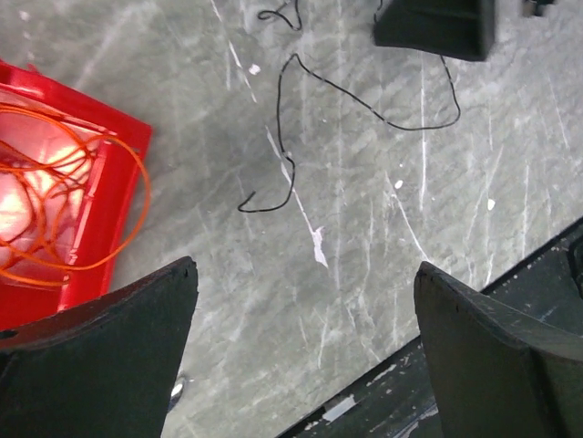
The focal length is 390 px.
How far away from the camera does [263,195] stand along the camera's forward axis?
0.922 ft

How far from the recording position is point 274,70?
0.273 metres

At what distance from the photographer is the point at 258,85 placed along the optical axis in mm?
271

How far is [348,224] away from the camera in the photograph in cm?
30.7

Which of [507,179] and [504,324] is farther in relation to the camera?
[507,179]

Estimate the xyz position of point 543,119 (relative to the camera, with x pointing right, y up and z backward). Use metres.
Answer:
(0.248, 0.097, -0.367)

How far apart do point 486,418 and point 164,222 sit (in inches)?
8.77

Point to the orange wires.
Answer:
(18, 192)

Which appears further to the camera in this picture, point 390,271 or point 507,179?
point 507,179

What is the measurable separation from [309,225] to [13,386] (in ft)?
0.788

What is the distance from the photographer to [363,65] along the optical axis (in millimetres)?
295

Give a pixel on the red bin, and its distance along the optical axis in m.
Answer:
[125, 173], 0.216 m

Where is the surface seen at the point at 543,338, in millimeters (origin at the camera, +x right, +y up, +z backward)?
(50, -24, -74)

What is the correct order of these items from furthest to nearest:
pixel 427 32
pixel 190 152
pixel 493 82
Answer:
pixel 493 82, pixel 190 152, pixel 427 32

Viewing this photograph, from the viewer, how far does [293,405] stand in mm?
310

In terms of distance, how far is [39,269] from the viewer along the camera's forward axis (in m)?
0.237

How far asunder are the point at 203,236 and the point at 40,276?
95 millimetres

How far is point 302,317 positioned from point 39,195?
189mm

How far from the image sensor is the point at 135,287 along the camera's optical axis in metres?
0.112
